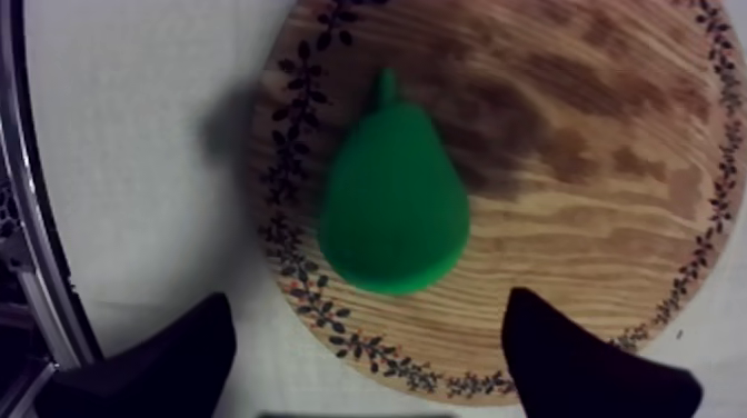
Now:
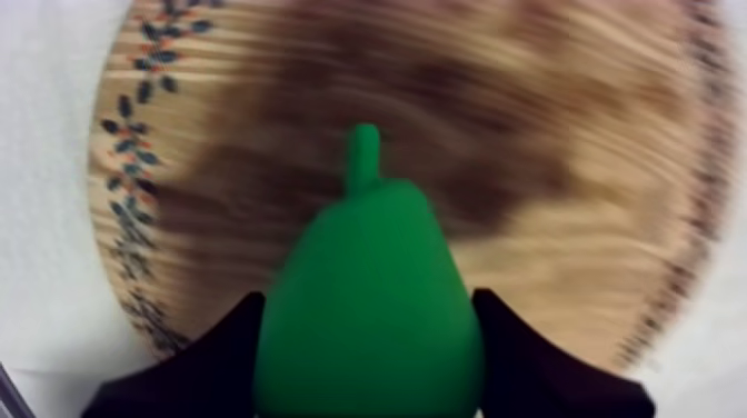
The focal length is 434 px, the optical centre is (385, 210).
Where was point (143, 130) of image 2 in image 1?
[317, 72]
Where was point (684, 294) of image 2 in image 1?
[704, 263]
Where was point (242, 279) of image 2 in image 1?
hidden
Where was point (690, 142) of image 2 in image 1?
[713, 137]
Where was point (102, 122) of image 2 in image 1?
[281, 61]
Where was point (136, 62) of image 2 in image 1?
[320, 17]
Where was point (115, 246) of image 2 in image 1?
[267, 173]
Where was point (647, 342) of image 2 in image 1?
[675, 303]
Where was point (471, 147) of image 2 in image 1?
[562, 120]
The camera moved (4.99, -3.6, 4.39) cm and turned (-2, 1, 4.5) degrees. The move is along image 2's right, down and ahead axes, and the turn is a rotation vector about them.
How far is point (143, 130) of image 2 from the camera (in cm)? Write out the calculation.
Same point in image 1: (317, 72)
Lens distortion: too large to triangulate
Depth ~ 13.8 cm
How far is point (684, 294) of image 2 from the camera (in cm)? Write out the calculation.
Same point in image 1: (704, 263)
Lens distortion: too large to triangulate
Depth ~ 19.5 cm
